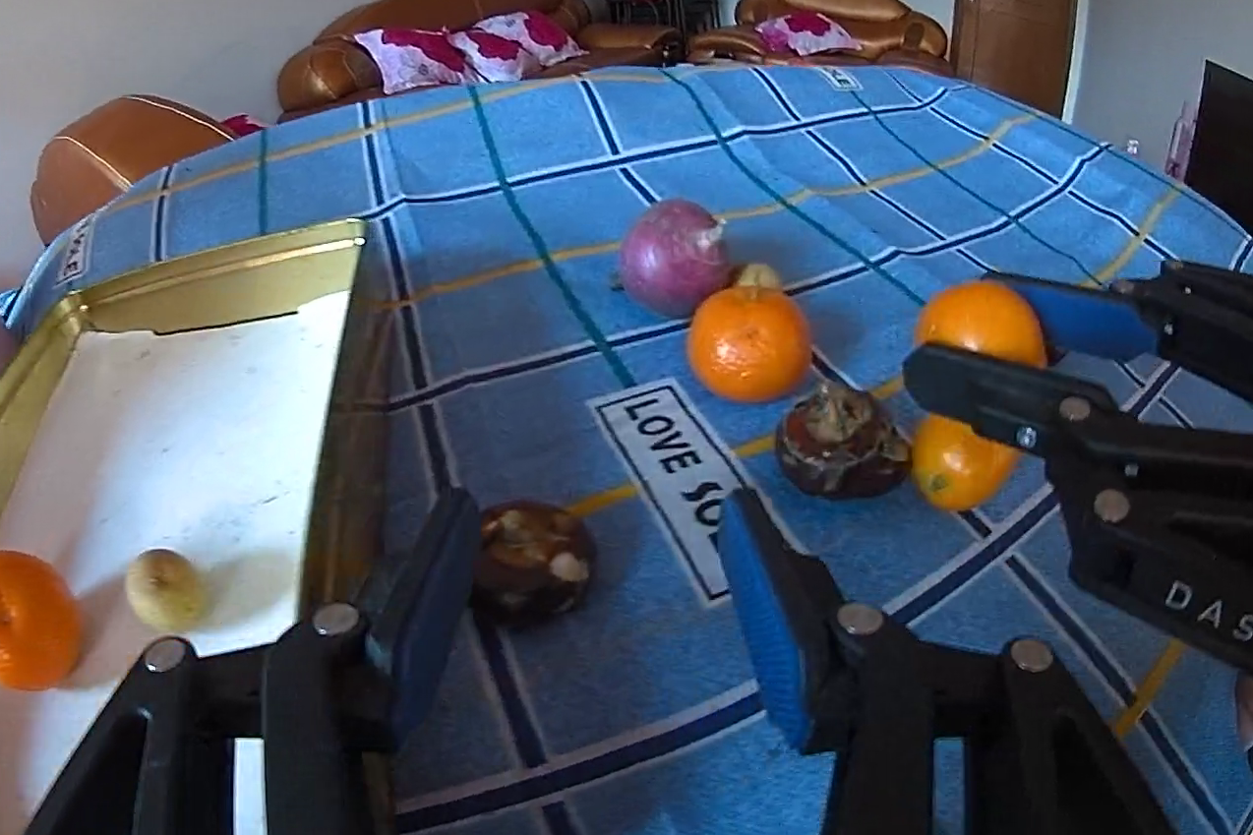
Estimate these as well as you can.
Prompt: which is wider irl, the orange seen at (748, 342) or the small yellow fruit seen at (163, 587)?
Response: The orange

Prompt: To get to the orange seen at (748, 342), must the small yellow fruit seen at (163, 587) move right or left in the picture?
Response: Right

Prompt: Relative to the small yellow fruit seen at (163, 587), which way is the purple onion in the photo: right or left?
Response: Right

